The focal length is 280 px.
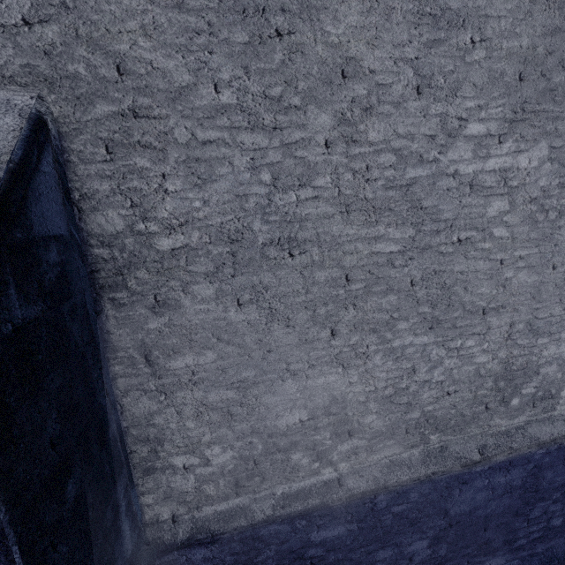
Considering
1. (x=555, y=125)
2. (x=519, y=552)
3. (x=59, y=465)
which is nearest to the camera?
(x=59, y=465)

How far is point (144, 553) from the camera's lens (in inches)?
96.4

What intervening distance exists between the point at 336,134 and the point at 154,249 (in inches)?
67.1

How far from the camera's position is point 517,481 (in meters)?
3.24

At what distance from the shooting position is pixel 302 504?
2771 millimetres

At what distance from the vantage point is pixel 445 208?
2572 millimetres

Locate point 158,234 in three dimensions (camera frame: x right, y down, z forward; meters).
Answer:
(-0.96, -0.37, 2.18)

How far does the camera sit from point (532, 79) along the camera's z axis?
248 cm

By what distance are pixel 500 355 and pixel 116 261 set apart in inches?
151

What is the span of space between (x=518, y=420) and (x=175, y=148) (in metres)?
4.55

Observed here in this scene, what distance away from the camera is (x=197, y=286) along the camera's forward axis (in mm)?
2309

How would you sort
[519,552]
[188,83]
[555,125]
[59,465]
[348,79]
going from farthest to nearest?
[519,552]
[555,125]
[348,79]
[188,83]
[59,465]

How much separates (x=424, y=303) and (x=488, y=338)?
2.99 feet

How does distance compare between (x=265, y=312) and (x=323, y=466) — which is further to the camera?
(x=323, y=466)

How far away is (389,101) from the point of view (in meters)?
2.29

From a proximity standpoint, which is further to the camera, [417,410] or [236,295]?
[417,410]

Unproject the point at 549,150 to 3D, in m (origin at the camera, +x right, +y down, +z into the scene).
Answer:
(2.50, -1.24, 2.65)

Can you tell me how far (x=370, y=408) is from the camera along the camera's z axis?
2.87 metres

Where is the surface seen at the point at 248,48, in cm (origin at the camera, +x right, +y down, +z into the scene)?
(-25, -169, 204)

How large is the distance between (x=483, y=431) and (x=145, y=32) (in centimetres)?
485

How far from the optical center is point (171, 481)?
8.60ft

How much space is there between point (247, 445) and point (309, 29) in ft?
11.5

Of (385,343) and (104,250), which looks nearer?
(104,250)
